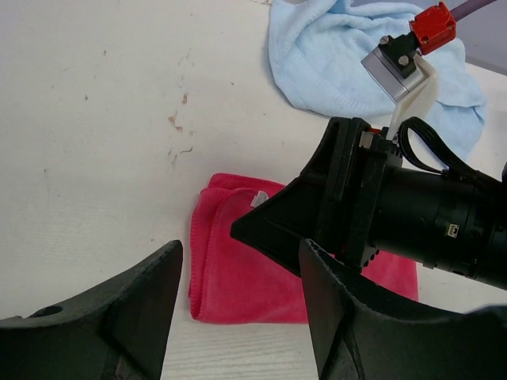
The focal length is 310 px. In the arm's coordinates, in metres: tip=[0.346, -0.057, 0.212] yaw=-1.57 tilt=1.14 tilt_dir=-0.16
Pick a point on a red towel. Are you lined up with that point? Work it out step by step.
Red towel: at (238, 286)
Spot straight below the gripper: (185, 262)
Offset right in the picture: about 0.056 m
Offset up in the picture: about -0.024 m
Picture right, in the arm's axes = (cos(yaw), sin(yaw)) = (cos(-1.57), sin(-1.57)) = (0.001, -1.000)
Picture up, in the arm's axes = (-sin(yaw), cos(yaw)) = (1.000, 0.001)
Move = offset right * picture right + offset up * picture up = 0.056 * (0.001, -1.000) + (-0.024) * (1.000, 0.001) = (-0.024, -0.056) m
Target = tip + move = (0.346, -0.057) + (-0.024, -0.056) = (0.322, -0.113) m
Length of the move = sqrt((-0.024)^2 + (-0.056)^2) = 0.061 m
Lined up (within 0.02 m)? 0.061 >= 0.02, so no
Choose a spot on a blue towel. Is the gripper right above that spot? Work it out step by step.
Blue towel: at (321, 39)
Spot straight below the gripper: (185, 262)
Offset right in the picture: about 0.181 m
Offset up in the picture: about 0.339 m
Picture right, in the arm's axes = (cos(yaw), sin(yaw)) = (cos(-1.57), sin(-1.57)) = (0.001, -1.000)
Picture up, in the arm's axes = (-sin(yaw), cos(yaw)) = (1.000, 0.001)
Move = offset right * picture right + offset up * picture up = 0.181 * (0.001, -1.000) + 0.339 * (1.000, 0.001) = (0.339, -0.181) m
Target = tip + move = (0.346, -0.057) + (0.339, -0.181) = (0.685, -0.238) m
Length of the move = sqrt(0.339^2 + (-0.181)^2) = 0.384 m
Lined up (within 0.02 m)? 0.384 >= 0.02, so no
